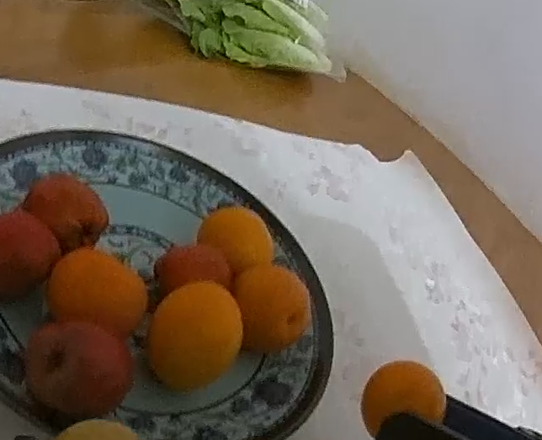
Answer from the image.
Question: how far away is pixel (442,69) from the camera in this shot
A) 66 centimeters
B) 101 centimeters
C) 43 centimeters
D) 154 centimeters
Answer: A

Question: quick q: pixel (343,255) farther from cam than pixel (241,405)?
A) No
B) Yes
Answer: B

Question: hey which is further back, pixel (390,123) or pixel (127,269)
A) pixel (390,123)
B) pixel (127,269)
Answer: A

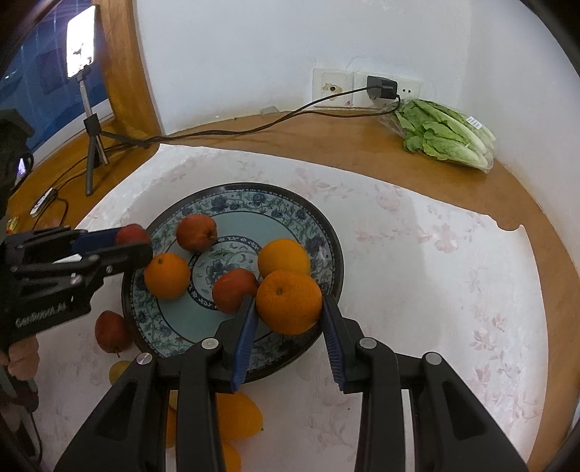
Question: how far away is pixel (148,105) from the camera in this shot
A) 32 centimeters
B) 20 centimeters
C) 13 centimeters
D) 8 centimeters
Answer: A

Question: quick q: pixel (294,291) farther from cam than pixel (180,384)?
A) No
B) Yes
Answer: B

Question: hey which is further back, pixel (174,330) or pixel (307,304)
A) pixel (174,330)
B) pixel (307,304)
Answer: A

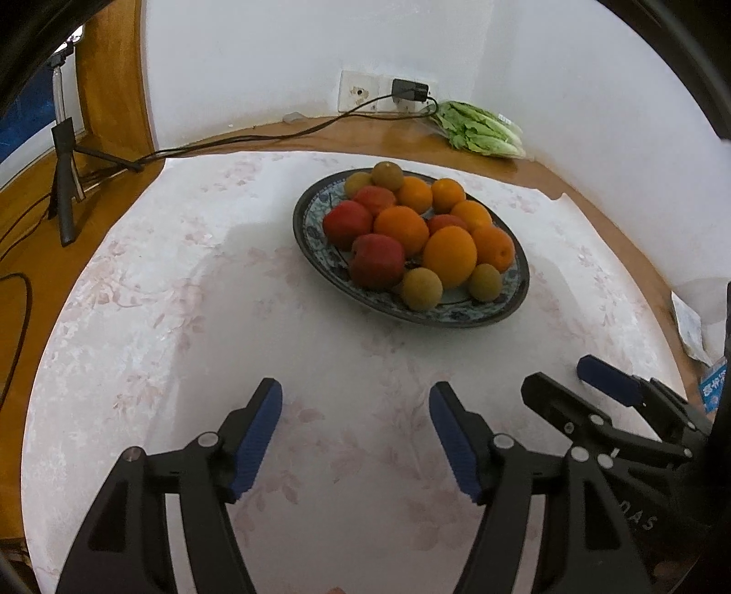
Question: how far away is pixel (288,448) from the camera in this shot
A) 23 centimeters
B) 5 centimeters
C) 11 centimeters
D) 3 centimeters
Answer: C

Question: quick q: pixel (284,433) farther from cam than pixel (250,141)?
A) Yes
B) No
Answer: B

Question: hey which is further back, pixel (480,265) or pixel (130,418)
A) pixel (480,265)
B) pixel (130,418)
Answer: A

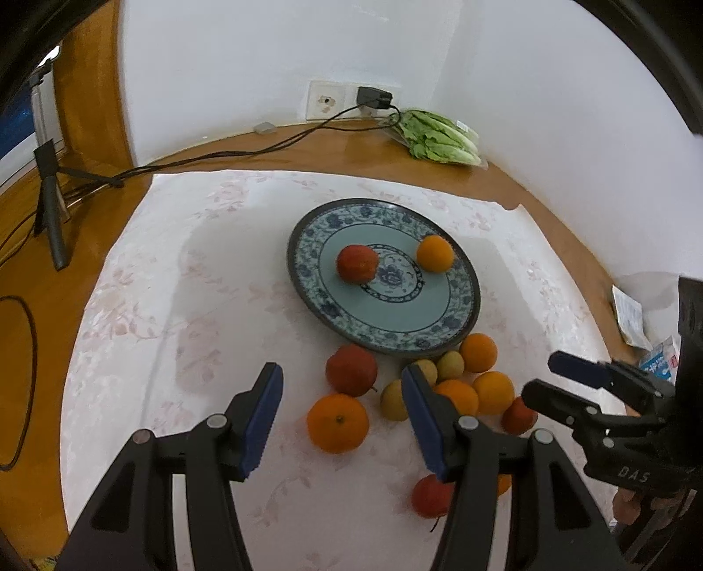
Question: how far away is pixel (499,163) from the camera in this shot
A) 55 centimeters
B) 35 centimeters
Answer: A

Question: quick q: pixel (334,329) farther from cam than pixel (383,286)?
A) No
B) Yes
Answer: A

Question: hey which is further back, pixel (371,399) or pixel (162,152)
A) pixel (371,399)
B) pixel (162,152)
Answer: B

